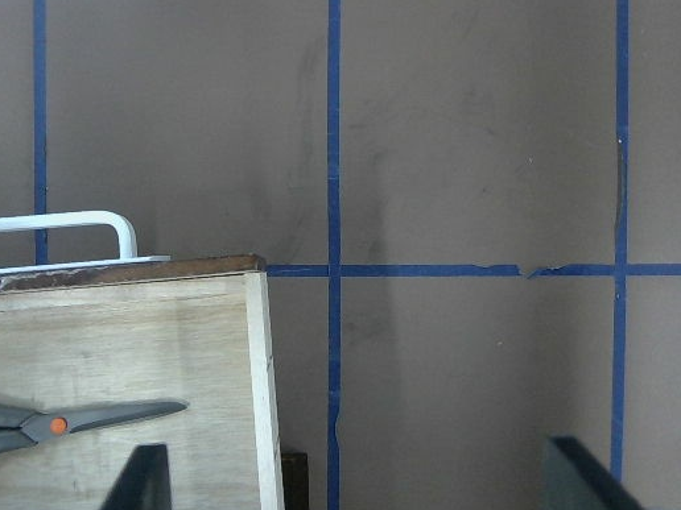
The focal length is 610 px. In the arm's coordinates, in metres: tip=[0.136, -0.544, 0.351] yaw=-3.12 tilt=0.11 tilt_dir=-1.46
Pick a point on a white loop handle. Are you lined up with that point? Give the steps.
White loop handle: pixel (85, 218)
Spot straight below the gripper: (327, 306)
Error right in the picture ≈ -0.147 m
Error up in the picture ≈ 0.071 m
Picture right, in the arm's axes = (cos(yaw), sin(yaw)) = (cos(-3.12), sin(-3.12)) = (-1.000, -0.022)
Picture up, in the arm's axes = (-sin(yaw), cos(yaw)) = (0.022, -1.000)
Move = error right × picture right + error up × picture up = -0.147 × (-1.000, -0.022) + 0.071 × (0.022, -1.000) = (0.149, -0.068) m
Target = tip + move = (0.136, -0.544) + (0.149, -0.068) = (0.285, -0.612) m
Length of the move = √(0.149² + (-0.068)²) = 0.164 m
Lined up (within 0.02 m)? 0.164 ≥ 0.02, so no
